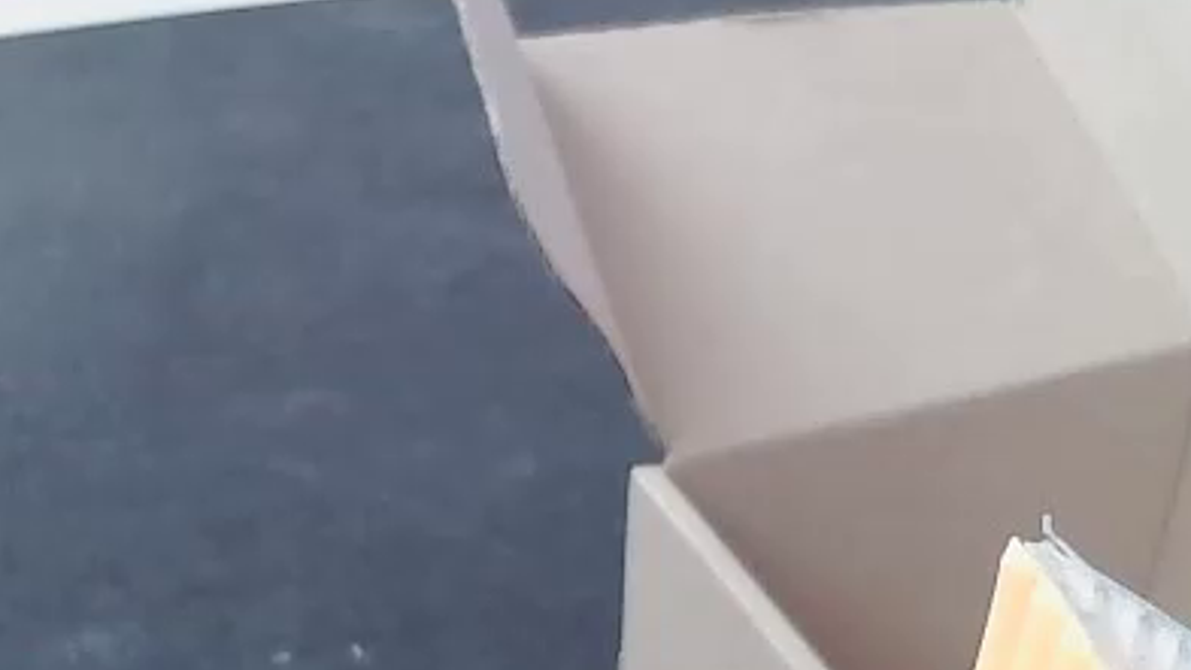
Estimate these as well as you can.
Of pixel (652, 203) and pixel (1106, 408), pixel (652, 203) is higher.
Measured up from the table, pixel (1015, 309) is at 4.2 inches.
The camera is 11.0 inches above the table.
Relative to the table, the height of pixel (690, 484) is 3.3 inches.
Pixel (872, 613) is 1.5 inches above the table.
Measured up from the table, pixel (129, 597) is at 0.0 inches.
